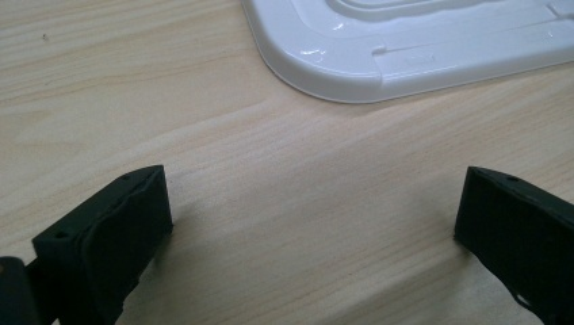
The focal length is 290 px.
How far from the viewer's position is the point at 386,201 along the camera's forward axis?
10.2 centimetres

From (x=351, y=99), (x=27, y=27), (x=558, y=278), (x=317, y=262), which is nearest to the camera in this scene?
(x=558, y=278)

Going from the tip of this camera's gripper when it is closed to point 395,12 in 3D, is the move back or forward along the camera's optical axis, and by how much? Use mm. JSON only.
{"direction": "forward", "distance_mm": 18}

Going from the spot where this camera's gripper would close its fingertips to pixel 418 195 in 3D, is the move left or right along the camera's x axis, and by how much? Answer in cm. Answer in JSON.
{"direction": "right", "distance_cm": 3.7}

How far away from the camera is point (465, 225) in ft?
0.269

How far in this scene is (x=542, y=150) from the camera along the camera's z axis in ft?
0.364

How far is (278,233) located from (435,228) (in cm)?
5.2

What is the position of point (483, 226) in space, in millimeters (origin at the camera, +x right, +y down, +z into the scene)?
(51, 17, 76)

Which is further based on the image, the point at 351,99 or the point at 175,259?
the point at 351,99

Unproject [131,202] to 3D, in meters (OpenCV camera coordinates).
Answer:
(-0.036, 0.009, 0.069)

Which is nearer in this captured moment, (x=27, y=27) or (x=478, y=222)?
(x=478, y=222)

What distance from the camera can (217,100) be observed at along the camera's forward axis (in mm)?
121

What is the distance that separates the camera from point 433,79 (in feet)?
0.386

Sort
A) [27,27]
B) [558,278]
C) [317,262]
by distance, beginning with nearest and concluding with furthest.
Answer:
[558,278], [317,262], [27,27]

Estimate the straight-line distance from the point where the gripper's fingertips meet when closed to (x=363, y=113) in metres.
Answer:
0.035

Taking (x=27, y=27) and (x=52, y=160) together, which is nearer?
(x=52, y=160)

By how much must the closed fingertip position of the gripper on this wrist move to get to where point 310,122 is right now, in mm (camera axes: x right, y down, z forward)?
(0, -23, 3)

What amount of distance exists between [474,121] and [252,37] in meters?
0.103

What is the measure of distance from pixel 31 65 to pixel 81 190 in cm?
7.2

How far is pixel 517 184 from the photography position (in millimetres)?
71

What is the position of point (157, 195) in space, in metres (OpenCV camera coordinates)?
(-0.035, 0.009, 0.079)

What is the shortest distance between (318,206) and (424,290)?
0.041 metres

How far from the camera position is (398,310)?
8.7cm

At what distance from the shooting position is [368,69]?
0.370ft

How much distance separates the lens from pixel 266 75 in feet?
0.417

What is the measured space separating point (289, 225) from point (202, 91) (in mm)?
67

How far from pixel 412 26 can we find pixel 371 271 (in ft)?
0.345
